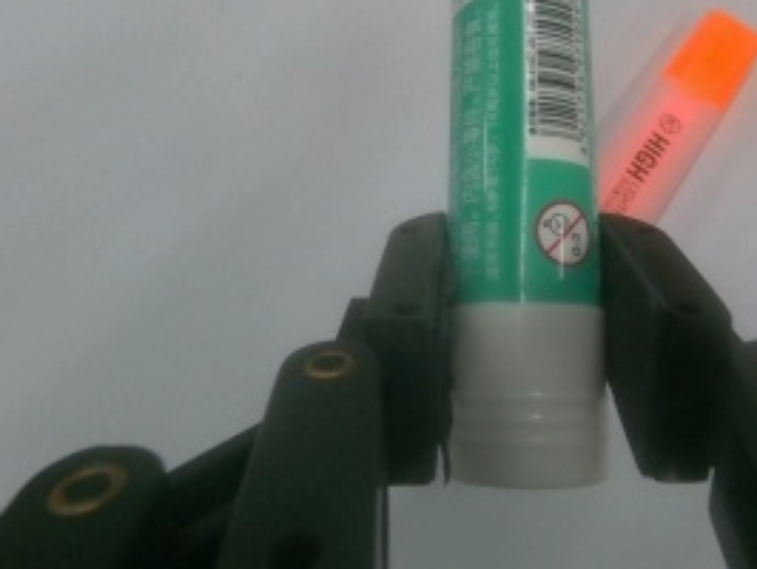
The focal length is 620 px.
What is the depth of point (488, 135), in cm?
9.3
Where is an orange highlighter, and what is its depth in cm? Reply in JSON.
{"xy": [667, 115], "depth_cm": 19.5}
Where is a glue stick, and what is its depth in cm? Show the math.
Pixel: (527, 376)
Opposite edges: (451, 189), (593, 189)
Size in the image = 593 - 451 = 142 px
Real size ≈ 2.2 cm
Distance = focal length × real size / size in the image = 620 × 2.2 / 142 = 9.6 cm
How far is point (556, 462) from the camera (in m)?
0.086
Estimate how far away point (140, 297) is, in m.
0.168
